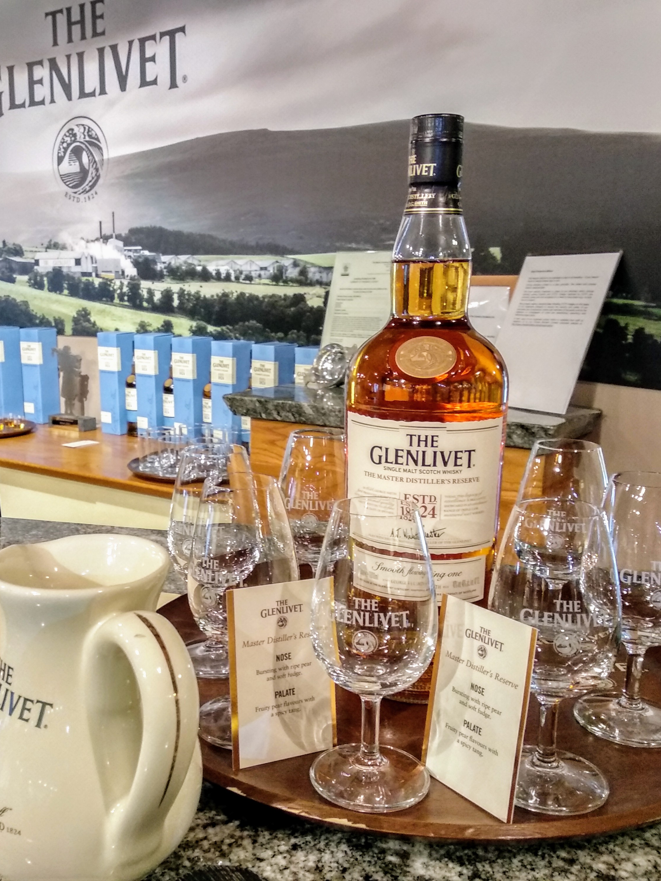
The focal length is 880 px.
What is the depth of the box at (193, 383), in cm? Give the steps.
Opposite edges: (193, 336), (187, 426)
True span ≈ 25.8 cm
Span in the image = √((193 − 187)² + (426 − 336)²) = 90 px
Distance from the camera = focal length × true span / span in the image = 880 × 25.8 / 90 = 252.3 cm
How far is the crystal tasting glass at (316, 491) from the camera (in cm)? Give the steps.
Opposite edges: (313, 428), (313, 572)
True span ≈ 9.5 cm
Span in the image = 572 − 428 = 144 px
Distance from the camera = focal length × true span / span in the image = 880 × 9.5 / 144 = 58.1 cm
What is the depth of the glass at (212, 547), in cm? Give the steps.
Opposite edges: (207, 443), (226, 676)
True span ≈ 13.9 cm
Span in the image = √((226 − 207)² + (676 − 443)²) = 234 px
Distance from the camera = focal length × true span / span in the image = 880 × 13.9 / 234 = 52.3 cm
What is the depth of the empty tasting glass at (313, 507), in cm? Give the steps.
Opposite edges: (313, 429), (313, 572)
True span ≈ 9.5 cm
Span in the image = 572 − 429 = 143 px
Distance from the camera = focal length × true span / span in the image = 880 × 9.5 / 143 = 58.5 cm
